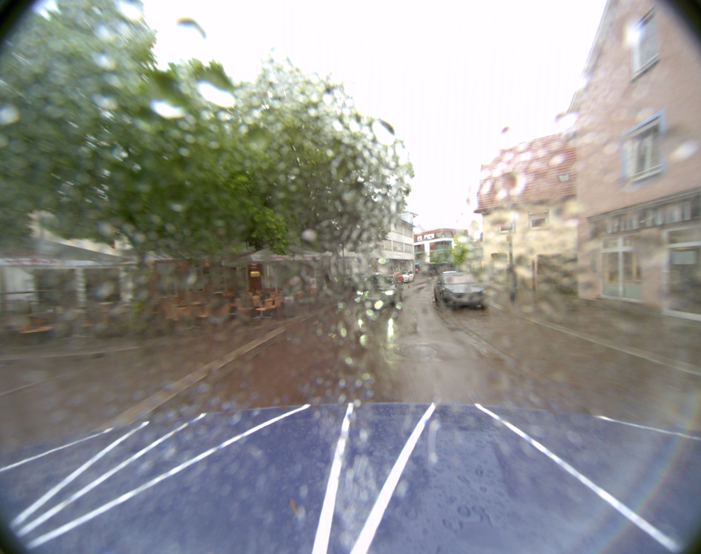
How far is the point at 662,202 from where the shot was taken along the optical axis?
6252 mm

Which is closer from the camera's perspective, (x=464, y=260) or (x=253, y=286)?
(x=253, y=286)

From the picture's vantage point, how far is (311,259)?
40.0ft

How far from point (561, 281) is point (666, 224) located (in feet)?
22.5

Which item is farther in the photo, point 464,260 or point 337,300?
point 464,260

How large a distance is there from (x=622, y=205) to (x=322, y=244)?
1302 centimetres

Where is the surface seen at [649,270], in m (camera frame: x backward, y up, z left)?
(-6.63, 0.26, -8.01)

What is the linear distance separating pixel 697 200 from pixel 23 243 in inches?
689

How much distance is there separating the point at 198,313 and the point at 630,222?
13195mm

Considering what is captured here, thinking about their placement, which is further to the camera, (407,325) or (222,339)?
(407,325)

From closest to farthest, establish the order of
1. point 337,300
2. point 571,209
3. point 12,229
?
point 12,229 → point 337,300 → point 571,209

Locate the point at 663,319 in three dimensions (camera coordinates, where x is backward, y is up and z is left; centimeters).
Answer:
(-634, -101, -804)

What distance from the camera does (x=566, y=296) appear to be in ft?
39.7

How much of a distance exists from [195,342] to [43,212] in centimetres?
451

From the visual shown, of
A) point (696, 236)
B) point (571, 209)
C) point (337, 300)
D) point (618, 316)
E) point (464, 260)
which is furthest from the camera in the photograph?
point (464, 260)

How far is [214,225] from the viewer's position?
8.75 meters

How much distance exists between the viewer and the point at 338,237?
674 inches

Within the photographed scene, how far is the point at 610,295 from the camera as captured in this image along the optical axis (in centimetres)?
806

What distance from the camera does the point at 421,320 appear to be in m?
9.13

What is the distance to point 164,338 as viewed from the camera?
6.98m

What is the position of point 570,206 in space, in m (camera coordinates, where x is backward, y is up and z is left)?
(-15.78, 4.70, -14.04)

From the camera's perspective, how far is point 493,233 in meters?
18.4

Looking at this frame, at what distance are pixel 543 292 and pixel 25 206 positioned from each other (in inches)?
731
